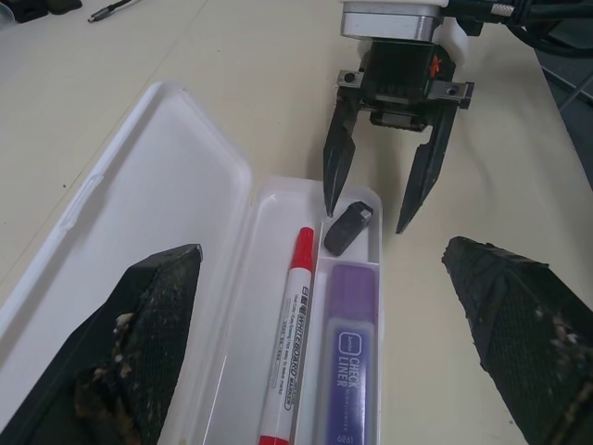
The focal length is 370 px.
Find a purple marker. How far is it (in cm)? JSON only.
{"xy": [346, 419], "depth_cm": 17.5}
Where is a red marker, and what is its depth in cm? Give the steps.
Location: (283, 391)
Edges: (276, 335), (302, 339)
Size in the image = √((302 - 276)² + (339 - 335)²) = 26 px
Physical size ≈ 1.5 cm
Distance = focal length · physical size / size in the image = 370 · 1.5 / 26 = 21.3 cm
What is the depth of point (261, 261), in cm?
24.0
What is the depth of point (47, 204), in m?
0.278
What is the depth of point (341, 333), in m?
0.198
